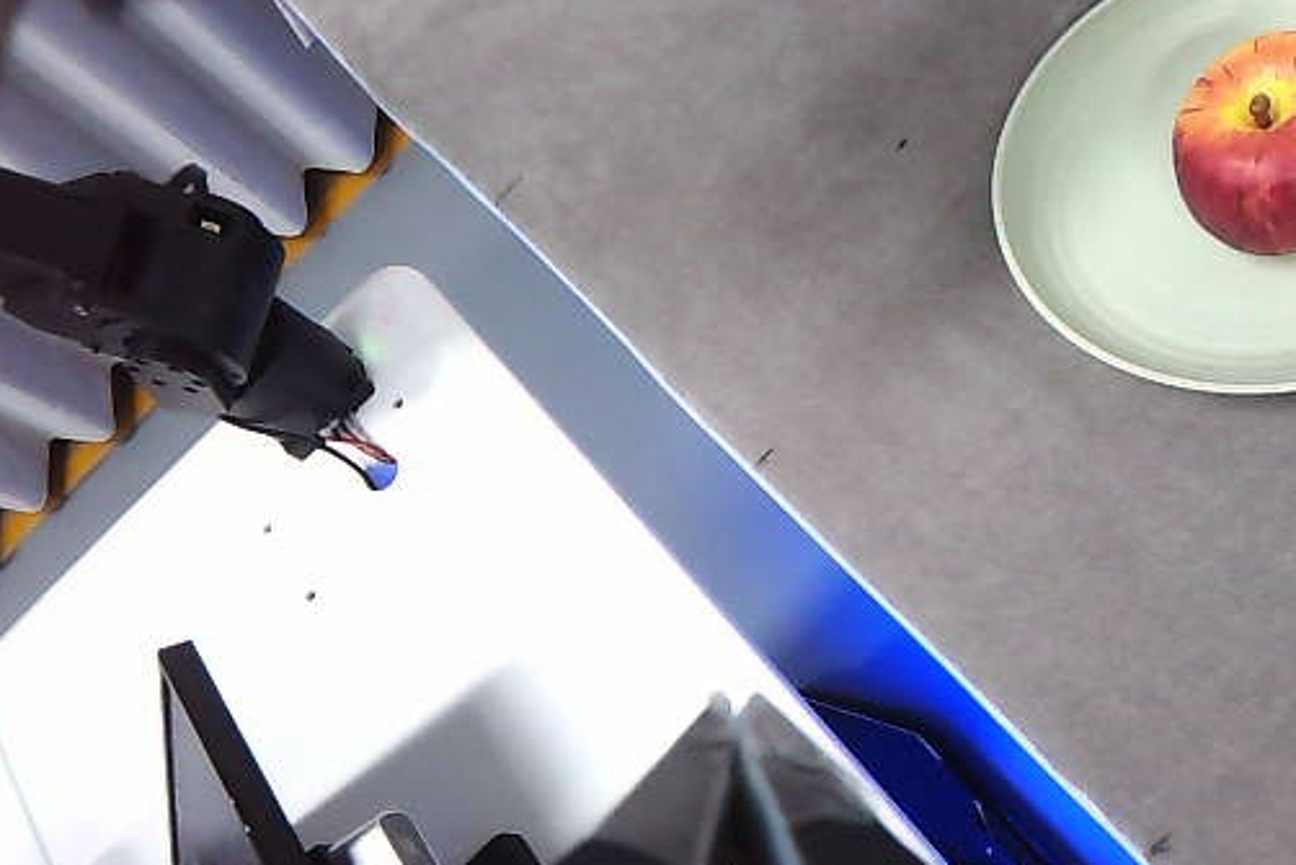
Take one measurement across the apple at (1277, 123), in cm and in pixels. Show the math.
Actual size ~ 7.5 cm
Edge pixels: (1277, 32), (1277, 251)
Size in the image = 251 - 32 = 219 px
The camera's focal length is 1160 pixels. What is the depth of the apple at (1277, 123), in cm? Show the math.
Depth = focal length * actual size / size in the image = 1160 * 7.5 / 219 = 39.7 cm
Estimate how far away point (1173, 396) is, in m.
0.449
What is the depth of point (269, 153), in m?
1.656
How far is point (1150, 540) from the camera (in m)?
0.435
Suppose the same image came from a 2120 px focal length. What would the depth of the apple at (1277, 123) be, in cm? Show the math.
Depth = focal length * actual size / size in the image = 2120 * 7.5 / 219 = 72.6 cm
